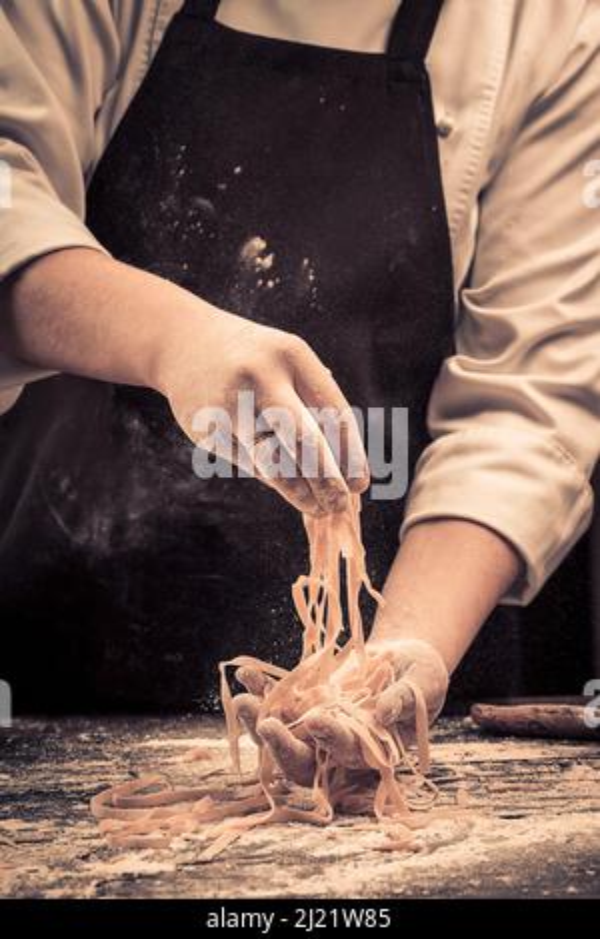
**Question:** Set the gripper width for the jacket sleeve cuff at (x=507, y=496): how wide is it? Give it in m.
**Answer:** About 0.13 m, judging by the image.

